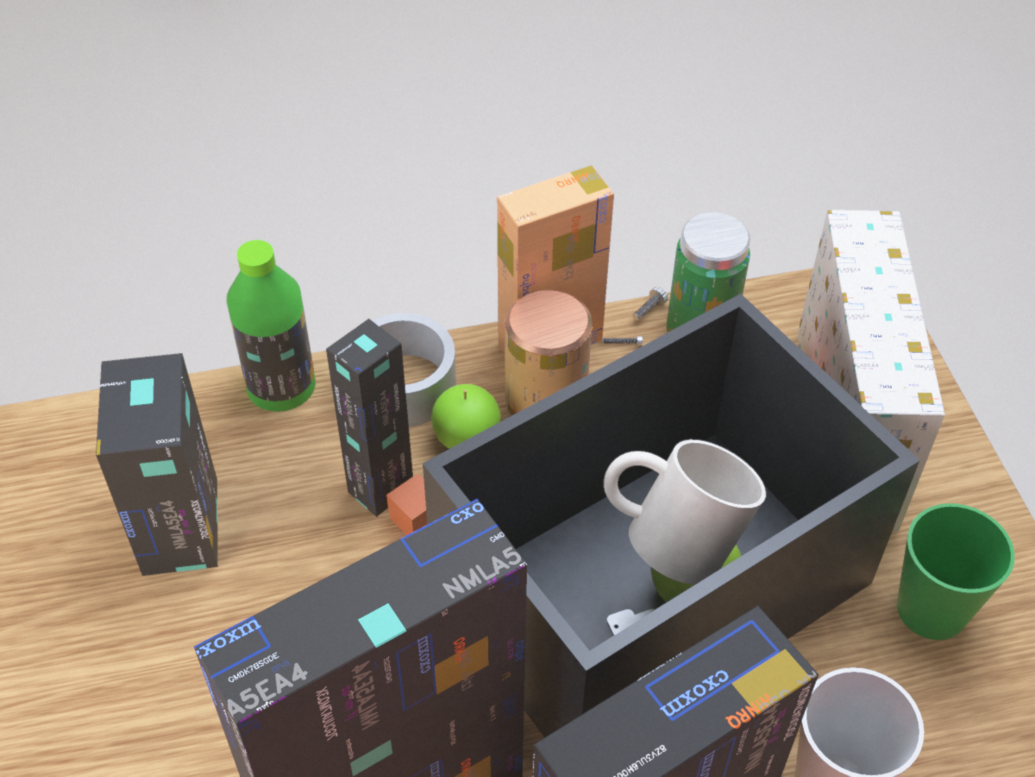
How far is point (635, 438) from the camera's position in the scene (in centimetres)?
114.2

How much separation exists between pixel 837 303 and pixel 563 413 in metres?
0.261

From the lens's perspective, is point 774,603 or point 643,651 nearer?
point 643,651

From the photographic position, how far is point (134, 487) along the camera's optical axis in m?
1.040

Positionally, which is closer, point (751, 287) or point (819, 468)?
point (819, 468)

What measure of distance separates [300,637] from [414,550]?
83mm

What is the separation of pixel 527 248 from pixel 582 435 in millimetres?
174

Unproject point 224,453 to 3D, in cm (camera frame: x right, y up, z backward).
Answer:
(-25.7, -5.7, -121.3)

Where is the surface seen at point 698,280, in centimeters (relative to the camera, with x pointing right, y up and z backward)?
(15.9, 9.5, -121.2)

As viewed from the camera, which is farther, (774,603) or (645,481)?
(645,481)

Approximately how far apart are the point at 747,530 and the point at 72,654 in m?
0.556

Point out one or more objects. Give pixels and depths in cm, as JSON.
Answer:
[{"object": "box", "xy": [555, 243], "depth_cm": 116.6}]

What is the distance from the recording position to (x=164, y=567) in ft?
3.700

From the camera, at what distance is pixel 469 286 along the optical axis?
2260 mm

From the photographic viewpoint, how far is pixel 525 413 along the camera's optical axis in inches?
40.45

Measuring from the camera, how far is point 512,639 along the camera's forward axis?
33.60 inches

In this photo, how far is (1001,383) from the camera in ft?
7.008

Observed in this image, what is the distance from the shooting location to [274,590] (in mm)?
1125
